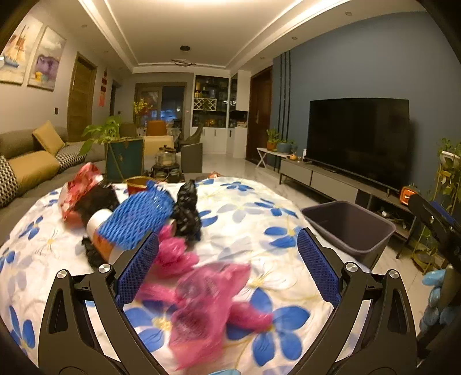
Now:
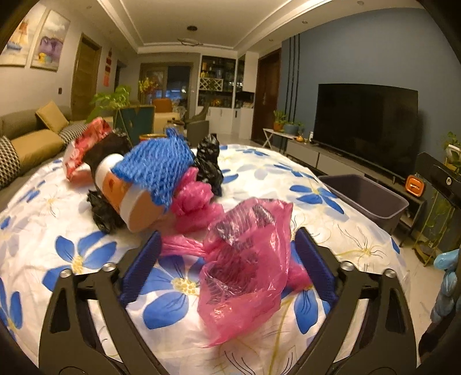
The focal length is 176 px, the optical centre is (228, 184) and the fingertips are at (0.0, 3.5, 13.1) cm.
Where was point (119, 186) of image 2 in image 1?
[105, 244]
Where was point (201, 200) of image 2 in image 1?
[174, 255]
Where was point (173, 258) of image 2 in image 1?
[153, 301]
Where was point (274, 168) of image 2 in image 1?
[253, 208]
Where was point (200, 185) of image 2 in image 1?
[174, 241]
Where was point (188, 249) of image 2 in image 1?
[163, 296]
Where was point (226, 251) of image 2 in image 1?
[187, 305]
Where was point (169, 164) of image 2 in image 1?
[146, 225]
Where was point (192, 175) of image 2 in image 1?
[167, 231]
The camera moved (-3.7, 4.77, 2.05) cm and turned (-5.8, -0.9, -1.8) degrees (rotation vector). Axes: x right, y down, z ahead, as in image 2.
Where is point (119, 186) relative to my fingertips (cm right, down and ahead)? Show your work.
In image 1: (105, 244)
Lens distortion: too large to triangulate
Depth by eye ≈ 15.6 cm
Right of the camera ≈ -11.3 cm
Down from the camera ≈ 0.3 cm
From the fingertips = (right, down, depth) - fingertips = (-11.3, 0.3, 15.6) - (0.0, 3.5, 13.1) = (-11.3, -3.2, 2.5) cm
Between the fingers? no
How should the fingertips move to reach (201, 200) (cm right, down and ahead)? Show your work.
In image 1: (174, 255)
Lens distortion: too large to triangulate
Depth by eye ≈ 19.2 cm
Right of the camera = (x - centre x) · depth / focal length = (201 - 228) · 19.2 / 176 = -2.9 cm
Down from the camera = (y - centre y) · depth / focal length = (200 - 184) · 19.2 / 176 = 1.7 cm
From the fingertips = (right, down, depth) - fingertips = (-2.9, 1.7, 19.2) - (0.0, 3.5, 13.1) = (-2.9, -1.8, 6.1) cm
Between the fingers? no
